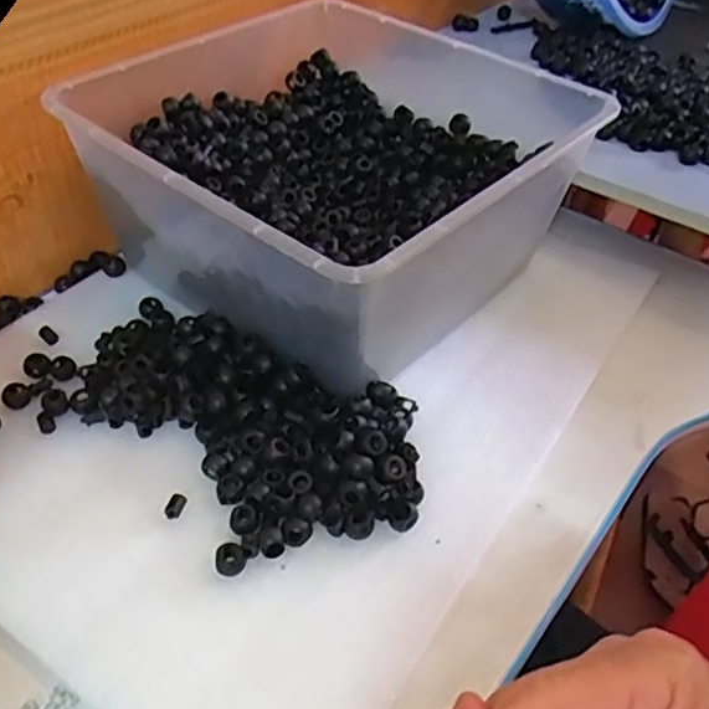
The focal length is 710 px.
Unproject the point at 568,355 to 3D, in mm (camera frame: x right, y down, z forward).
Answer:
(157, 1, 528)

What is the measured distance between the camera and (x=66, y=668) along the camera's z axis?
34.8 centimetres

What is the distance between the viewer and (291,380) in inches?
17.87

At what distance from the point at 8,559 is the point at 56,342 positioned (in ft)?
0.565

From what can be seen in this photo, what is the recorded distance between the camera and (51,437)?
0.448 m

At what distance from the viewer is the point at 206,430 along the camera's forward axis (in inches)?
17.91

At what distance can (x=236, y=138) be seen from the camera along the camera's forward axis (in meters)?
0.580

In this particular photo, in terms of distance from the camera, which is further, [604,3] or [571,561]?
[604,3]

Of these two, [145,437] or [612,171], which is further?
[612,171]

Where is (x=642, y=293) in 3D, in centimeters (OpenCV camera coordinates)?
(23.9, -5.0, 59.6)

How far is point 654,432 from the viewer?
0.494 meters

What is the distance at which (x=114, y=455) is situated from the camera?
0.445m

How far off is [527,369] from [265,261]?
21.5 cm

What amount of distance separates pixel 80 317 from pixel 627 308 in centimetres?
43.3

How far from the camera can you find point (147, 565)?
0.391m

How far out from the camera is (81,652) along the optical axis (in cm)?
35.2

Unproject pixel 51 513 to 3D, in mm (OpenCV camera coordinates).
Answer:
(-180, 94, 415)

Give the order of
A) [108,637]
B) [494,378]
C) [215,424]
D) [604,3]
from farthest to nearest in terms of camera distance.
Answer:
[604,3] > [494,378] > [215,424] > [108,637]

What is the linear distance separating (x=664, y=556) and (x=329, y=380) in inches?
36.40

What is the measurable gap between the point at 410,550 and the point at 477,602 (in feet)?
0.153

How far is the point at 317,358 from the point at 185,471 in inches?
4.24

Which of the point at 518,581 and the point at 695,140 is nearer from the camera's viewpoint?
the point at 518,581

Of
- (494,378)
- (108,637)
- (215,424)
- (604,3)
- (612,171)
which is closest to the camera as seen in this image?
(108,637)
